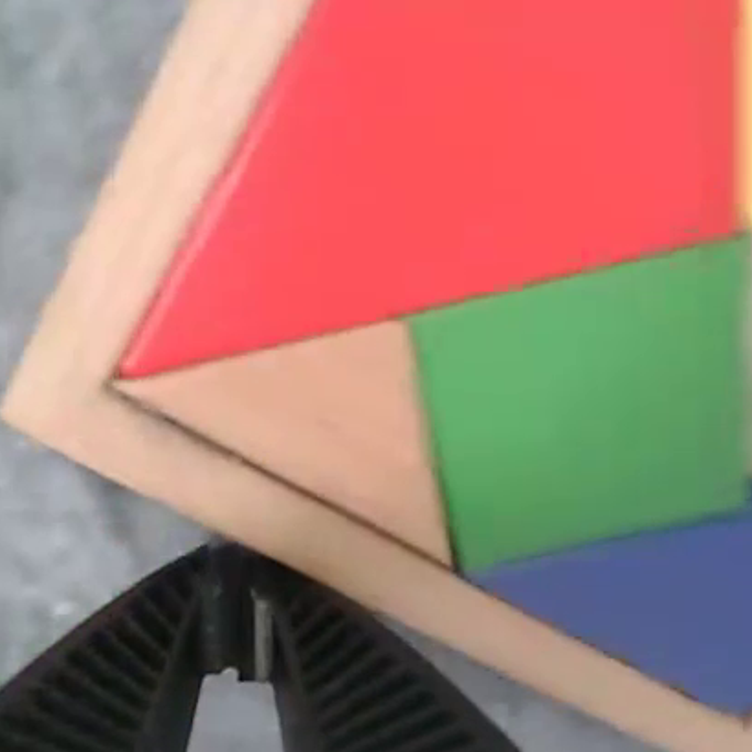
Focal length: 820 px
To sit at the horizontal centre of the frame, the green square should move left.
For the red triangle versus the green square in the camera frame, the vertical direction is up.
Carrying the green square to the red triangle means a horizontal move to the left in the frame.
